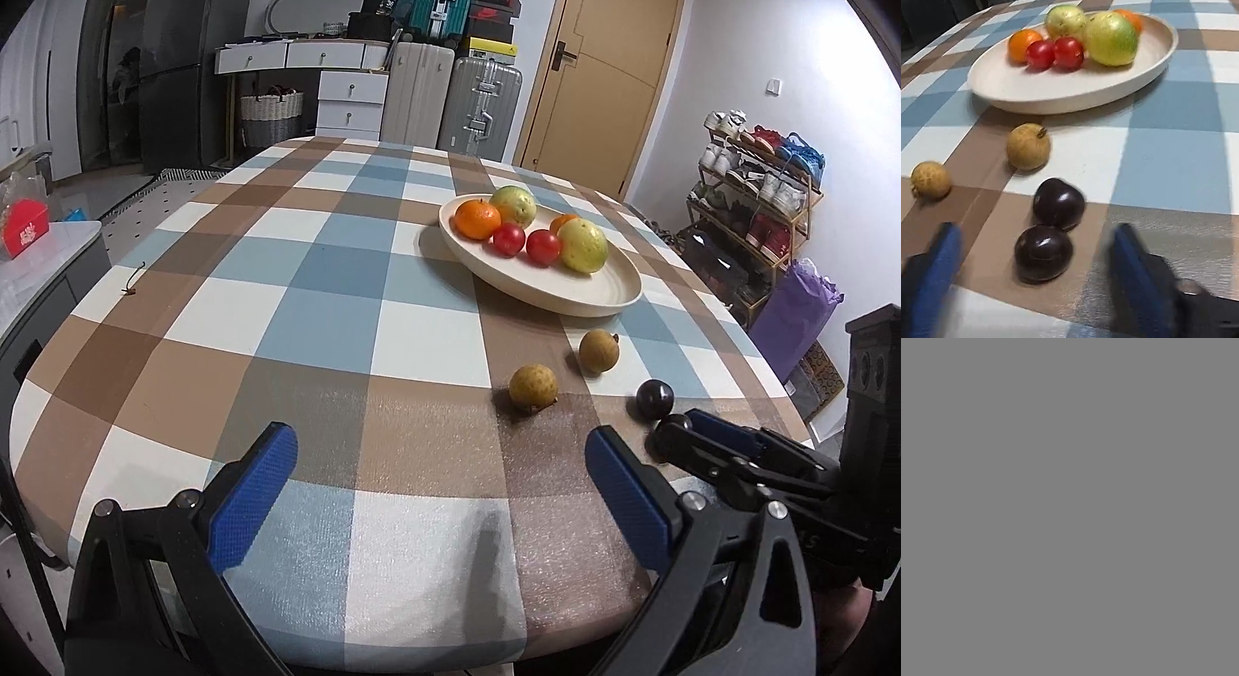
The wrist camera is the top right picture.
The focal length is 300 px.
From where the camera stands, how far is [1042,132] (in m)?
0.18

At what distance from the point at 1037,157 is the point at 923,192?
77 mm

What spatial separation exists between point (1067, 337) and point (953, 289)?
6.4cm

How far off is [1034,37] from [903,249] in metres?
0.24

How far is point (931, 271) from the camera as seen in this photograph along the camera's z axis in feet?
0.27

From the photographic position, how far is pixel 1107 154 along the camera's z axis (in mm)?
184

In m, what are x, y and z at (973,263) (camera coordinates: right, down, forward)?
(-0.050, 0.051, 0.145)

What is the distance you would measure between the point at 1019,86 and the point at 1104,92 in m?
0.11

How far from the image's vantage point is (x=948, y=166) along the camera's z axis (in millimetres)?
211

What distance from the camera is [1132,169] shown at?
0.559ft

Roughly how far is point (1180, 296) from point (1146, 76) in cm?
15.9

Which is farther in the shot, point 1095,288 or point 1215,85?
point 1215,85

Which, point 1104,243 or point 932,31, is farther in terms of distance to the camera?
point 932,31

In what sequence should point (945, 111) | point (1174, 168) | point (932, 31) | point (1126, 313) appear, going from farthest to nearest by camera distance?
point (932, 31)
point (945, 111)
point (1174, 168)
point (1126, 313)

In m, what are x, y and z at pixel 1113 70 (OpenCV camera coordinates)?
(0.040, -0.087, 0.253)

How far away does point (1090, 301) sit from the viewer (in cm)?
12.1

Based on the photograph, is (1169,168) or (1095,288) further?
(1169,168)

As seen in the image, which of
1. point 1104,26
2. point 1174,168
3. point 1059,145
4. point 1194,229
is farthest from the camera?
point 1104,26

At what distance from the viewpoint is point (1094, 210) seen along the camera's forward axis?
155mm

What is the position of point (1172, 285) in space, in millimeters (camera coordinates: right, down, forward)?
(32, 35, 82)

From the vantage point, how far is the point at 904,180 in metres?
0.21

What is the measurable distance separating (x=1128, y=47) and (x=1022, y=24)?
285mm

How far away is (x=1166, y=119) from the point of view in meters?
0.20
